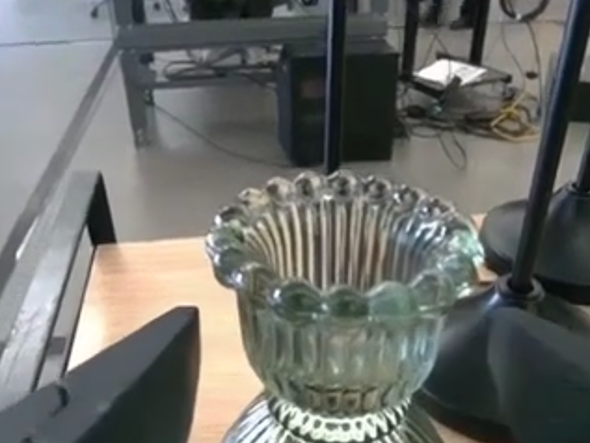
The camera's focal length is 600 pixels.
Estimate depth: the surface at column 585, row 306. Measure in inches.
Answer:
8.5 in
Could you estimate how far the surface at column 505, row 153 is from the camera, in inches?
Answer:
105.5 in
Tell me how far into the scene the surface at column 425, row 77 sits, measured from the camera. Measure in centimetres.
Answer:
318.6 cm
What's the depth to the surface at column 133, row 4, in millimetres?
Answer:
2565 mm
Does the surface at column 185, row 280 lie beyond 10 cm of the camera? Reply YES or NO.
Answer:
YES
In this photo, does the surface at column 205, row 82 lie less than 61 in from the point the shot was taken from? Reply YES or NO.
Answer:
NO
